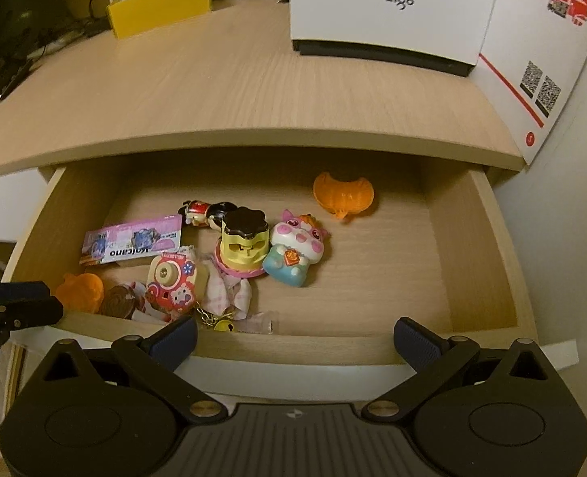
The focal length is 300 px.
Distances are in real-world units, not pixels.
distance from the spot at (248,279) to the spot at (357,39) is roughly 27.4 centimeters
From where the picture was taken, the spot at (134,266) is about 27.5 centimeters away.
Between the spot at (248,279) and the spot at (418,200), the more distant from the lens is the spot at (418,200).
